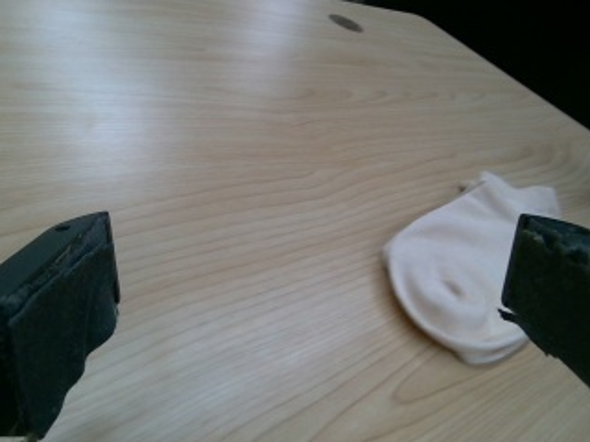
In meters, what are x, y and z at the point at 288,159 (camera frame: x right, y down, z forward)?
(-0.005, -0.039, 0.252)

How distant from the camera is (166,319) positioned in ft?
0.484

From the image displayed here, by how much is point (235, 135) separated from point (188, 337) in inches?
5.58

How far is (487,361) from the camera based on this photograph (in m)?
0.194

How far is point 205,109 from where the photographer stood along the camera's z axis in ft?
0.844

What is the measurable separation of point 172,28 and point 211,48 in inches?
1.49

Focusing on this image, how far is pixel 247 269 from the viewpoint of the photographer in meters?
0.179

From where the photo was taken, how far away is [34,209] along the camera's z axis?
0.520 feet

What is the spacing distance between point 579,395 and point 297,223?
0.160 meters

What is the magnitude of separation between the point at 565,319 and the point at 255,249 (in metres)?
0.131

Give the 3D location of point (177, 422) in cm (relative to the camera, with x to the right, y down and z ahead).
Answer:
(-3.8, 6.5, 12.5)

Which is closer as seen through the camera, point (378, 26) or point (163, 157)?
point (163, 157)

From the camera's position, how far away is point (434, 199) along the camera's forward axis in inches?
11.11

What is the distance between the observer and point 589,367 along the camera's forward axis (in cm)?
7.3

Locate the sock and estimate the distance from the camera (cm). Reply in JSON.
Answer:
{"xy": [460, 277], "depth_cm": 22.5}

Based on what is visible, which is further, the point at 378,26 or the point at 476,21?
the point at 476,21

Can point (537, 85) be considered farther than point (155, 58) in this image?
Yes

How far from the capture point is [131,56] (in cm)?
27.1
